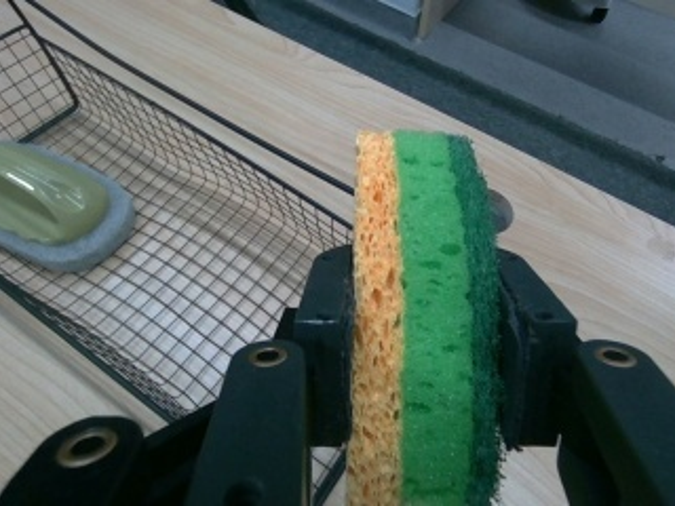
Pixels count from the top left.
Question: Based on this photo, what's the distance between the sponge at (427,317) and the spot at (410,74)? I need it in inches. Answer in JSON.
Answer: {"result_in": 56.4}

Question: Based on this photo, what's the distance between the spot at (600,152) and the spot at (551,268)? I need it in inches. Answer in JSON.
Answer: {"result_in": 42.8}

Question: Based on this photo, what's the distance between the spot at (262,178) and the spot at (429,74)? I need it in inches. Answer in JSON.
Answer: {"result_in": 45.5}

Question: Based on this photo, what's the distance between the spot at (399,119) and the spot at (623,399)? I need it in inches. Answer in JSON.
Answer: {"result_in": 16.0}

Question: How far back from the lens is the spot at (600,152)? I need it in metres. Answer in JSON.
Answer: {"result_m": 1.235}

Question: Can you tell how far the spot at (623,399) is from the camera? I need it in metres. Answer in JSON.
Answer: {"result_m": 0.057}

